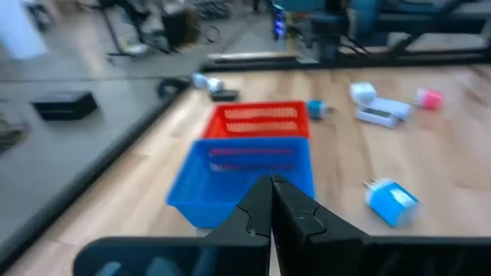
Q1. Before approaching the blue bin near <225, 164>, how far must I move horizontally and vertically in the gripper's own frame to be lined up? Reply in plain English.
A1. Move the gripper 42 mm to the left and 99 mm down.

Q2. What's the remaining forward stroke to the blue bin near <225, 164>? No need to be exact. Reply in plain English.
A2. Something like 226 mm.

